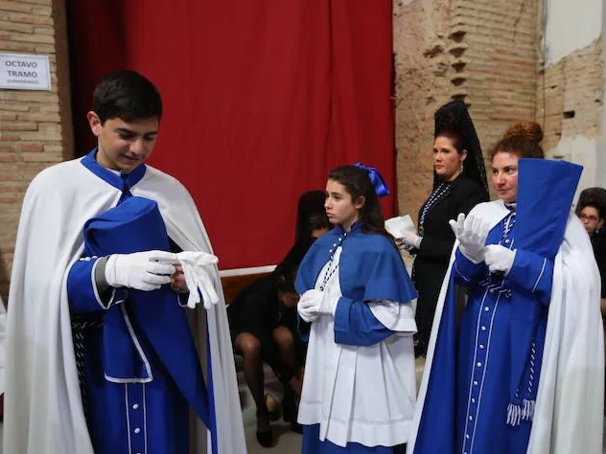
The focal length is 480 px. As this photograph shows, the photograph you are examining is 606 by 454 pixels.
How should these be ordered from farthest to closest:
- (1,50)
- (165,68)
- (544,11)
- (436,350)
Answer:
(544,11) → (165,68) → (1,50) → (436,350)

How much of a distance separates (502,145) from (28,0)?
3.35 metres

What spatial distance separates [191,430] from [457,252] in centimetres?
131

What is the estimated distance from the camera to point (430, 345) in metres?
2.19

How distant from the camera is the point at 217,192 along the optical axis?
179 inches

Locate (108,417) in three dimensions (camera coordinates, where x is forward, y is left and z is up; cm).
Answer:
(164, 63, -62)

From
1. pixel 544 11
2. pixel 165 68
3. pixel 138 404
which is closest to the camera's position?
pixel 138 404

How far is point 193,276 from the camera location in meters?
1.50

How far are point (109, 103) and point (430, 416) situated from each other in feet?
5.88

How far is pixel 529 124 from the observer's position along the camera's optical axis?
295 centimetres

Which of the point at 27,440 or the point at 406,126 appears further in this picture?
the point at 406,126

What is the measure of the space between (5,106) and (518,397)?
3.68m

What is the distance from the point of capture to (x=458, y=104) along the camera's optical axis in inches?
111

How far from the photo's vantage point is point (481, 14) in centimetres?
488

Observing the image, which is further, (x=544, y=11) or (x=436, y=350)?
(x=544, y=11)

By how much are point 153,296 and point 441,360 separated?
1.27 metres

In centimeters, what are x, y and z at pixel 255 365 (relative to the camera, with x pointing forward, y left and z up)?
(348, 33, -99)

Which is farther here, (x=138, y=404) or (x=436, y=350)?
(x=436, y=350)

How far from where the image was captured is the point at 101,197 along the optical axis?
1.69 meters

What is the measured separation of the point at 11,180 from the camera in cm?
359

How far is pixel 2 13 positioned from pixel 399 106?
3638mm

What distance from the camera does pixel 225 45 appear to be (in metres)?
4.47

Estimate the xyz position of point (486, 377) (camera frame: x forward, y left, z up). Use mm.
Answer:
(1947, -770, -632)
